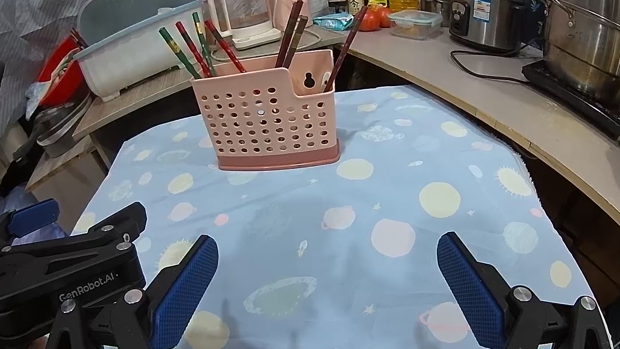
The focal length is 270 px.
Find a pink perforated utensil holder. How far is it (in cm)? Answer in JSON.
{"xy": [266, 117], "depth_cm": 33.9}
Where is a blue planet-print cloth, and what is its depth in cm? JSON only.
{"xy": [327, 324], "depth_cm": 21.2}
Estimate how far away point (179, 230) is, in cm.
30.5
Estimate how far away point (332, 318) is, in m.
0.215
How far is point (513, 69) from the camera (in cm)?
56.4
